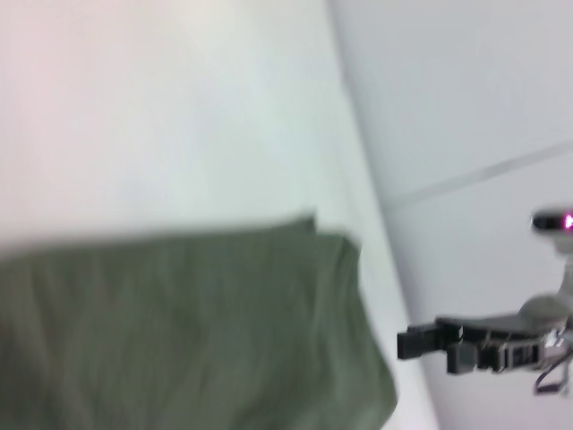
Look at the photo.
the depth at the spot at pixel (338, 48)? Measure in metres.
Answer:
0.900 m
Not the pixel distance, the real one: how far is the spot at pixel (427, 141) from the spot at pixel (550, 159)? Measure in metres.
Answer:
0.168 m
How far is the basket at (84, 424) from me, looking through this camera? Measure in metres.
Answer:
I can't see the basket here.
Range to the pale wall at (466, 90)? Measure in metres.
Answer:
0.803 m
